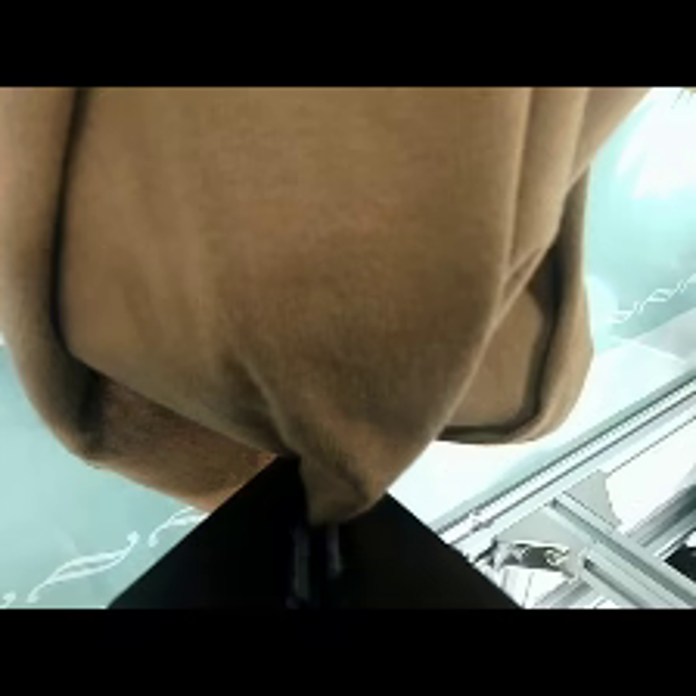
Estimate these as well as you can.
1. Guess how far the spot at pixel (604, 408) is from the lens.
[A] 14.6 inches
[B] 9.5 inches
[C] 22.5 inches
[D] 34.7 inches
A
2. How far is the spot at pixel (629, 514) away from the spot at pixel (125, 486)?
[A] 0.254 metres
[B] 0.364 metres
B
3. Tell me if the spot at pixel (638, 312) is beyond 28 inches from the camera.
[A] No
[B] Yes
A
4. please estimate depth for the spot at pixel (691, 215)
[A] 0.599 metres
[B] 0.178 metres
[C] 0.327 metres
C
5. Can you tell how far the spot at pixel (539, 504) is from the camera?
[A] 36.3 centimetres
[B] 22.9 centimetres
A
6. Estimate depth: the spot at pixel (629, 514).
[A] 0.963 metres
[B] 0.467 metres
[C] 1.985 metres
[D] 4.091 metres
B
